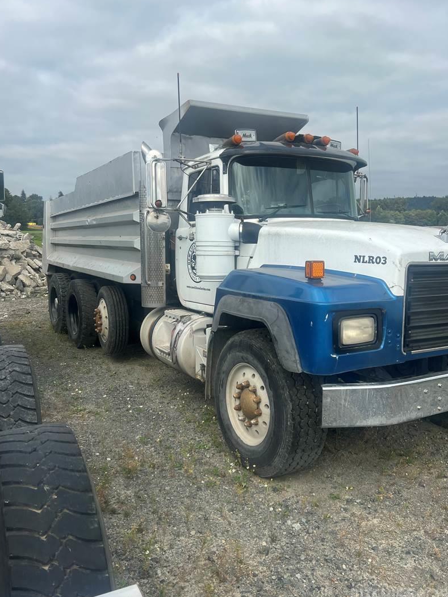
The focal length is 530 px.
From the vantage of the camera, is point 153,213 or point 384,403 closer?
point 384,403

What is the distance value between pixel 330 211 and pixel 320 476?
100 inches

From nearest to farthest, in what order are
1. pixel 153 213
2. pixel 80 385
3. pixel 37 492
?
pixel 37 492, pixel 153 213, pixel 80 385

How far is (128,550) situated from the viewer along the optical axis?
10.1 feet

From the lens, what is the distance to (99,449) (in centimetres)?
447

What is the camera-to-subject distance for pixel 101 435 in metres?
4.76

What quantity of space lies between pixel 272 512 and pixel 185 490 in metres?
0.64

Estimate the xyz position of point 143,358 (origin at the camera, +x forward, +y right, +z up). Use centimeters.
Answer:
(749, -113, -84)

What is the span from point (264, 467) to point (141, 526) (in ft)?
3.10

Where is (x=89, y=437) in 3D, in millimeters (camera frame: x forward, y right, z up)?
(4718, -1179, -1226)

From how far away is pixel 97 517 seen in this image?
178cm

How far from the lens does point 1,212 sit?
15.0 feet

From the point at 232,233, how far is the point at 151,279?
61.4 inches

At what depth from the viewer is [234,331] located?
442 cm

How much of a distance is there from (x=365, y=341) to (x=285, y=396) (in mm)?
653

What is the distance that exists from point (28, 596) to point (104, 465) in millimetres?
2690

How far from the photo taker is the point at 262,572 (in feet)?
9.51

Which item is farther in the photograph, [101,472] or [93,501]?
[101,472]

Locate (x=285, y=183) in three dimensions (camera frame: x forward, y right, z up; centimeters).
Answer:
(498, 58, 109)

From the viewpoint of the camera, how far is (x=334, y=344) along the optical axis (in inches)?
126

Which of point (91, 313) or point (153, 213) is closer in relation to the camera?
point (153, 213)

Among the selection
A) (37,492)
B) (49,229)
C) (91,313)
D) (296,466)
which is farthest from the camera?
(49,229)

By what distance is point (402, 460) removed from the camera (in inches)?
162
